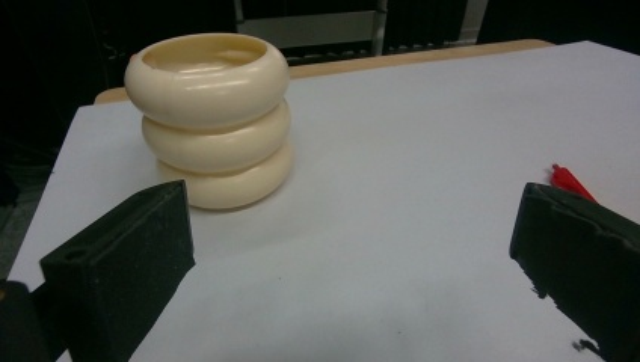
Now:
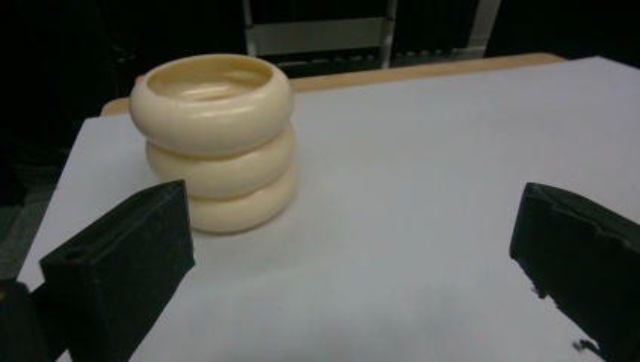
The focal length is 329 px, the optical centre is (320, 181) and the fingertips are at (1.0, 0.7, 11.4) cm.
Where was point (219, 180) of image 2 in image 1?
[216, 154]
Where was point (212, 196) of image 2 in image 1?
[208, 172]
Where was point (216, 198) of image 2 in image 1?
[212, 173]
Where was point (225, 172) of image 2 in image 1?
[222, 147]
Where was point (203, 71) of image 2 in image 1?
[197, 51]
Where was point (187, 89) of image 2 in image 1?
[182, 69]
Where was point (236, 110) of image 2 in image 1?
[231, 83]
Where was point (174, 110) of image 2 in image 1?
[170, 82]
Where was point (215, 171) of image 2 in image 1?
[211, 145]
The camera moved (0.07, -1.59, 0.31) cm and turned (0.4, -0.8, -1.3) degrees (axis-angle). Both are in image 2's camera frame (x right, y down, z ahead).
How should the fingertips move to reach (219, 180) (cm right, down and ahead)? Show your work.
Match in image 1: (216, 154)
Lens distortion: small
Corrected for the turn = (216, 154) rotated by (-0.4, 0.8, 1.3) degrees = (222, 154)
Disparity in y = 154 - 180 = -26 px
Pixels from centre = 154 - 181 = -27 px
Depth = (focal length * move down - pixels from centre * move ahead) / disparity = (329 * (-1.59) - (-27) * 0.31) / (-26) = (-523.11 - (-8.37)) / (-26) = -514.74 / (-26) = 19.8 cm
Right of the camera = (x - centre x) * depth / focal length = (219 - 320) * 19.8 / 329 = -6.1 cm
Down from the camera = (y - centre y) * depth / focal length = (180 - 181) * 19.8 / 329 = -0.1 cm
Offset = (right, down, depth) - fingertips = (-6.1, -0.1, 19.8) - (1.0, 0.7, 11.4) = (-7.1, -0.8, 8.4) cm
Is that point where the fingertips would close? no
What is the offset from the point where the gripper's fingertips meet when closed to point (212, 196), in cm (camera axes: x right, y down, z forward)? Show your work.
Match in image 1: (208, 172)
Lens distortion: small
Corrected for the turn = (208, 172) rotated by (-0.4, 0.8, 1.3) degrees = (213, 172)
Disparity in y = 172 - 196 = -24 px
Pixels from centre = 172 - 181 = -9 px
Depth = (focal length * move down - pixels from centre * move ahead) / disparity = (329 * (-1.59) - (-9) * 0.31) / (-24) = (-523.11 - (-2.79)) / (-24) = -520.32 / (-24) = 21.7 cm
Right of the camera = (x - centre x) * depth / focal length = (212 - 320) * 21.7 / 329 = -7.1 cm
Down from the camera = (y - centre y) * depth / focal length = (196 - 181) * 21.7 / 329 = 1.0 cm
Offset = (right, down, depth) - fingertips = (-7.1, 1.0, 21.7) - (1.0, 0.7, 11.4) = (-8.1, 0.3, 10.3) cm
Is that point where the fingertips would close? no
